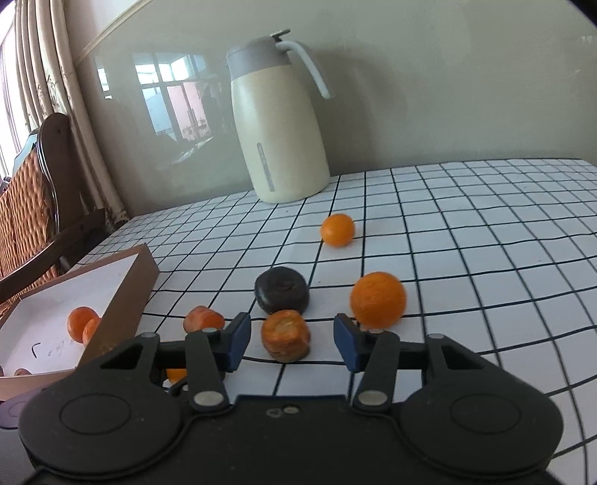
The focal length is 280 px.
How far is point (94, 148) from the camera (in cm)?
61.0
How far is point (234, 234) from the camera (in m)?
0.395
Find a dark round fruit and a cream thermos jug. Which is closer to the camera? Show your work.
Dark round fruit: pixel (280, 288), depth ≈ 21.4 cm
Cream thermos jug: pixel (274, 115), depth ≈ 37.7 cm
Depths: 21.4 < 37.7
Closer: dark round fruit
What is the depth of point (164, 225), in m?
0.536
